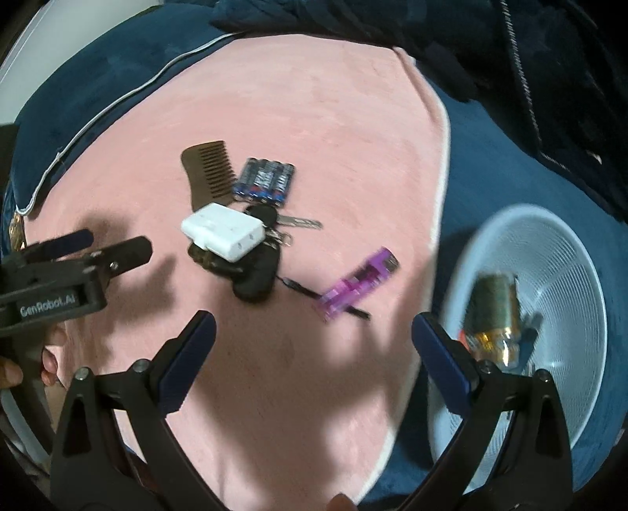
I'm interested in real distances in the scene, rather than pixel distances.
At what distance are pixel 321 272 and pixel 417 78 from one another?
0.319 metres

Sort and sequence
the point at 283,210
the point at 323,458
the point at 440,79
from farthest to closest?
the point at 440,79 > the point at 283,210 > the point at 323,458

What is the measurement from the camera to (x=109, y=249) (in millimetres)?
108

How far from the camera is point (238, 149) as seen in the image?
0.713ft

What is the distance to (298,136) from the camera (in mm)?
221

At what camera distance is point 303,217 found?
0.627 feet

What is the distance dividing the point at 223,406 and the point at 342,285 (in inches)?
5.02

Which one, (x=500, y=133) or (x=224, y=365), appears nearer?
(x=224, y=365)

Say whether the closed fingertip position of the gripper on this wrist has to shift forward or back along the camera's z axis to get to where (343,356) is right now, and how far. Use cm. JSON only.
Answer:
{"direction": "forward", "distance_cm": 2.6}

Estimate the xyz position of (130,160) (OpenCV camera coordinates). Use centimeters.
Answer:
(-22.9, -12.0, 22.1)

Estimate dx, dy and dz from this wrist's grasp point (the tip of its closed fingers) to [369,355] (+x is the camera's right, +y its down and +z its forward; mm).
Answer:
(37, 32, 25)

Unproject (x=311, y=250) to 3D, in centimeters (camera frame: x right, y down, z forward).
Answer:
(-0.2, -0.4, 18.2)

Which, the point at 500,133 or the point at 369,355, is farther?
the point at 500,133

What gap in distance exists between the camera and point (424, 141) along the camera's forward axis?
0.715 feet

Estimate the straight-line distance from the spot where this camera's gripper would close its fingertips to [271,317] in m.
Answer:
0.049

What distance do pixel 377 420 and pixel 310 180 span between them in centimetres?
19.8

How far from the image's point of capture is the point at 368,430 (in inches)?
5.33

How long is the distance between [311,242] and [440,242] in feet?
0.349

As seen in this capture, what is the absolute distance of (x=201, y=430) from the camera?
13.8 cm

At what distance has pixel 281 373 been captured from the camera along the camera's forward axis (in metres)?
0.153

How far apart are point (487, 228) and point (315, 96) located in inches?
9.26

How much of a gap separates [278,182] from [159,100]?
288 mm

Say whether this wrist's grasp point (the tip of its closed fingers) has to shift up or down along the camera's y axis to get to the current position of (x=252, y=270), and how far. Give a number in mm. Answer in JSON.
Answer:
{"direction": "up", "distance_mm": 27}

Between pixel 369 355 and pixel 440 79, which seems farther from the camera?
pixel 440 79

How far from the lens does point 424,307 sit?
162mm

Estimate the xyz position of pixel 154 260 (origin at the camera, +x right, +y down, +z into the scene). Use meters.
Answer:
(-0.142, 0.004, 0.182)

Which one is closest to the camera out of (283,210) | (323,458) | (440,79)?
(323,458)
